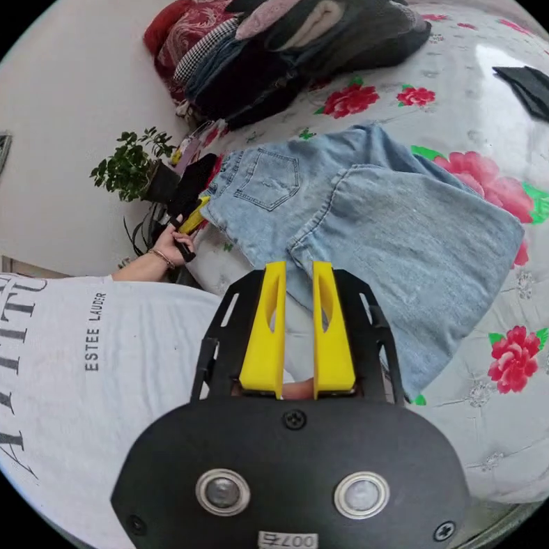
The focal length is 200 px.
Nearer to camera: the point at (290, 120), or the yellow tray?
I can't spot any yellow tray.
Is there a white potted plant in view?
no
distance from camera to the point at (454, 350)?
14.2 cm
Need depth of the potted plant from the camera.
67.8 cm
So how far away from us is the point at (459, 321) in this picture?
14.6 cm
